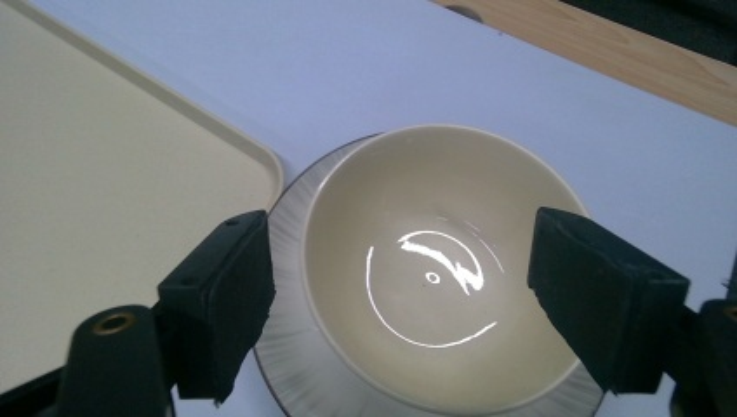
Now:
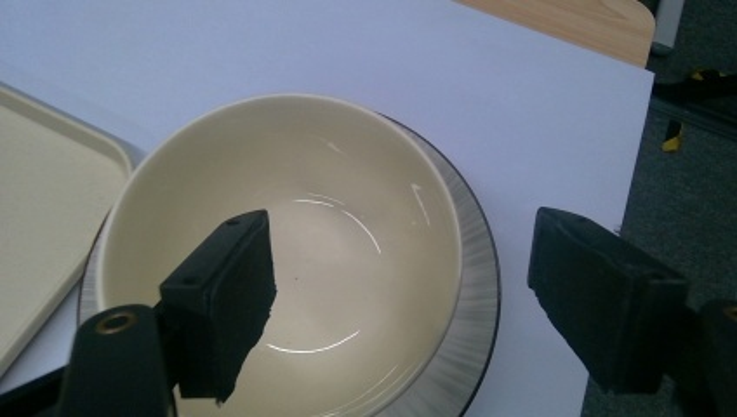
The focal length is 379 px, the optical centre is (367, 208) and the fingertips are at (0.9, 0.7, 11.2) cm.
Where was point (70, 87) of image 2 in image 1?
[231, 103]
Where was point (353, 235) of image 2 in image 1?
[478, 254]
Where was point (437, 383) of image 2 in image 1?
[556, 402]
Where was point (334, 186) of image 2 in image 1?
[464, 209]
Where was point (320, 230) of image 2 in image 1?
[447, 246]
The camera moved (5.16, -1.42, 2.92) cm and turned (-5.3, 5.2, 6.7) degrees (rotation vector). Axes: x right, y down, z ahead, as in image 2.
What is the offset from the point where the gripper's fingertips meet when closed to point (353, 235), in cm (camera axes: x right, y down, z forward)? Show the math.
Same point in image 1: (478, 254)
Lens distortion: small
Without the rotation = (478, 254) rotated by (5.3, -5.2, -6.7) degrees = (444, 207)
Disparity in x = 444 - 353 = 91 px
Pixels from centre = 444 - 367 = 77 px
Depth = (focal length * move right - pixels from centre * move ahead) / disparity = (379 * 5.16 - 77 * 2.92) / 91 = (1955.64 - 224.84) / 91 = 1730.8 / 91 = 19.0 cm
Right of the camera = (x - centre x) * depth / focal length = (353 - 367) * 19.0 / 379 = -0.7 cm
Down from the camera = (y - centre y) * depth / focal length = (235 - 208) * 19.0 / 379 = 1.4 cm
From the fingertips = (right, down, depth) - fingertips = (-0.7, 1.4, 19.0) - (0.9, 0.7, 11.2) = (-1.6, 0.7, 7.8) cm
Between the fingers? no
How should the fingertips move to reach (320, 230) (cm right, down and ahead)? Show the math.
Same point in image 1: (447, 246)
Lens distortion: small
Without the rotation = (447, 246) rotated by (5.3, -5.2, -6.7) degrees = (413, 203)
Disparity in x = 413 - 320 = 93 px
Pixels from centre = 413 - 367 = 46 px
Depth = (focal length * move right - pixels from centre * move ahead) / disparity = (379 * 5.16 - 46 * 2.92) / 93 = (1955.64 - 134.32) / 93 = 1821.32 / 93 = 19.6 cm
Right of the camera = (x - centre x) * depth / focal length = (320 - 367) * 19.6 / 379 = -2.4 cm
Down from the camera = (y - centre y) * depth / focal length = (230 - 208) * 19.6 / 379 = 1.1 cm
From the fingertips = (right, down, depth) - fingertips = (-2.4, 1.1, 19.6) - (0.9, 0.7, 11.2) = (-3.3, 0.4, 8.4) cm
Between the fingers? no
